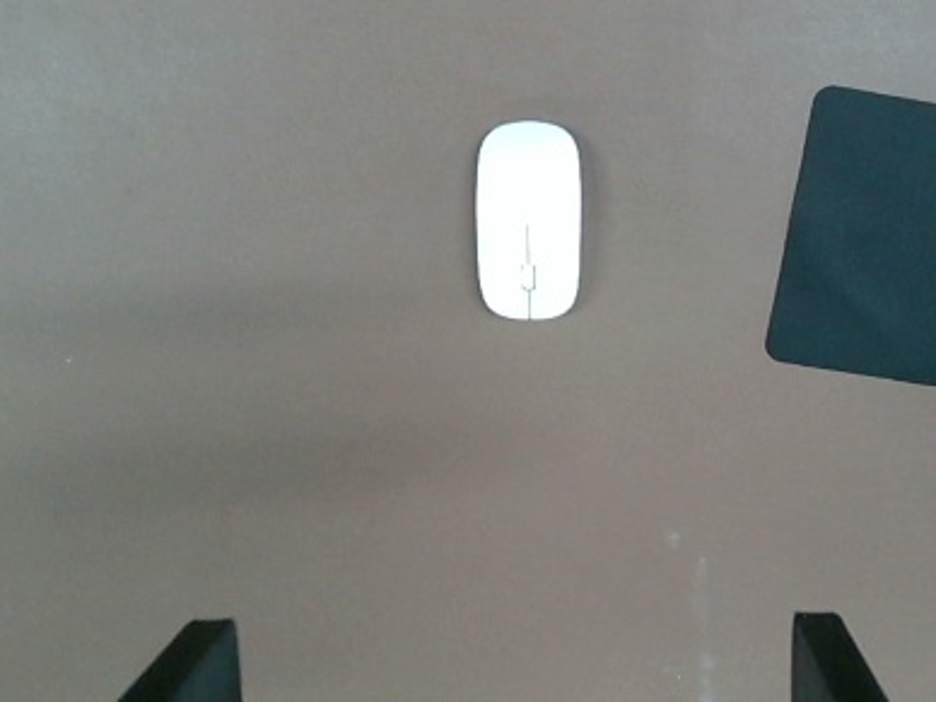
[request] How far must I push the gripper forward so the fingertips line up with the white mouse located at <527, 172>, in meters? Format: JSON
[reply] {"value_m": 0.369}
